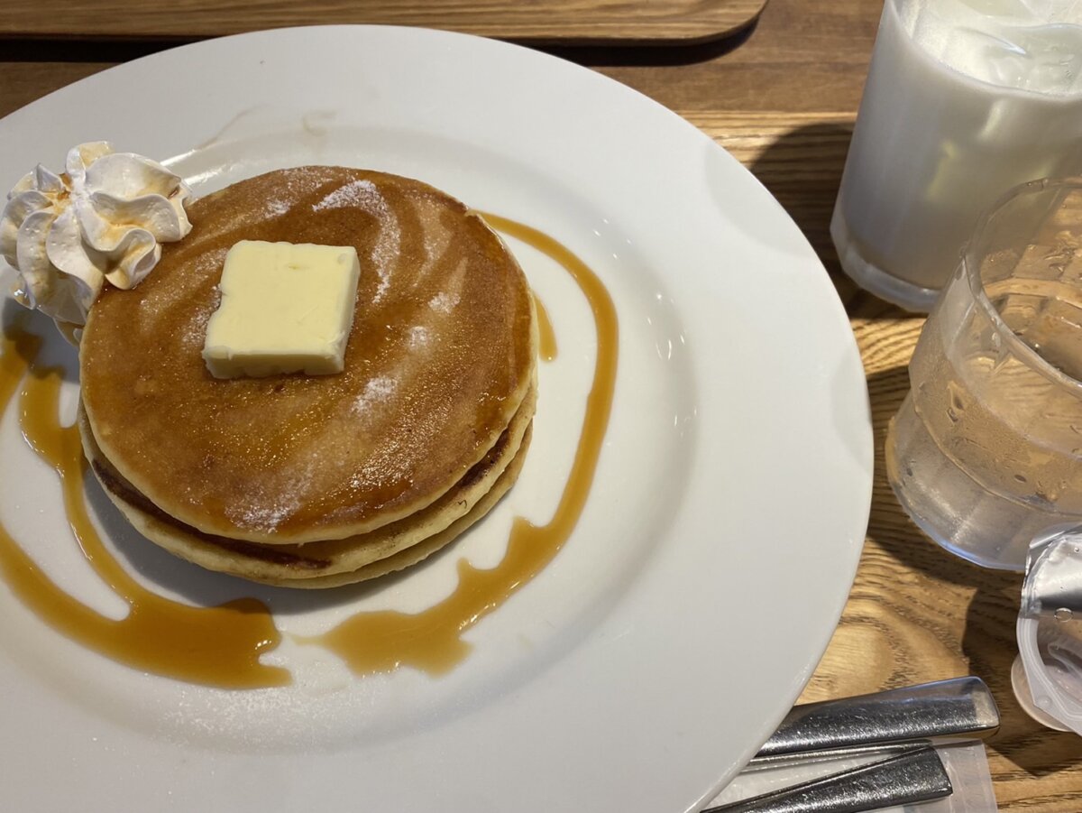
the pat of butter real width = 4.1 centimetres
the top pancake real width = 12.1 centimetres
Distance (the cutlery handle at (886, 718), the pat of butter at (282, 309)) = 18.4 centimetres
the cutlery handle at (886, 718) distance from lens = 28.8 centimetres
